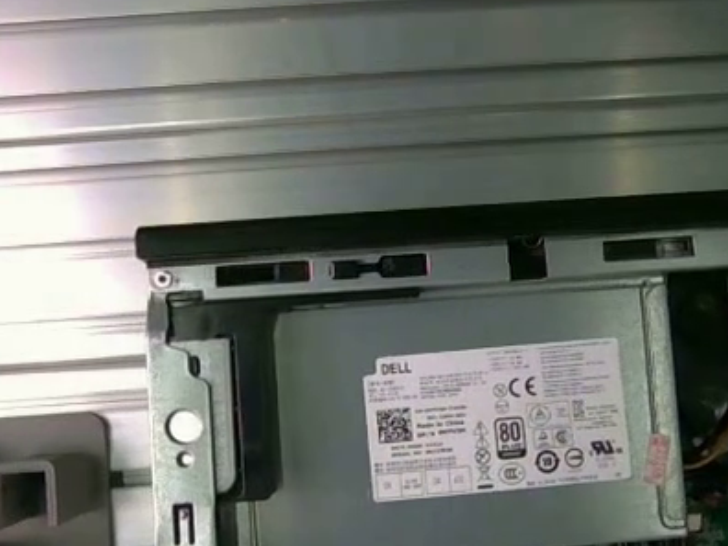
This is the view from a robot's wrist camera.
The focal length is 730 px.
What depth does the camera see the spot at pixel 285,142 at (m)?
Maybe 0.384 meters.
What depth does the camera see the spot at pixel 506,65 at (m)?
Maybe 0.391 meters.
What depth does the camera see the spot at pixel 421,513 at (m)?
Maybe 0.209 meters.
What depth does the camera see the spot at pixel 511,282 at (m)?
Maybe 0.210 meters.
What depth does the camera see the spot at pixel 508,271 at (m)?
Maybe 0.209 meters.
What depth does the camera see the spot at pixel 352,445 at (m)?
Maybe 0.211 meters.
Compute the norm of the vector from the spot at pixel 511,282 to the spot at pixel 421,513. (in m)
Around 0.073 meters.
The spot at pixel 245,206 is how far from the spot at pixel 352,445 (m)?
Close to 0.197 meters.
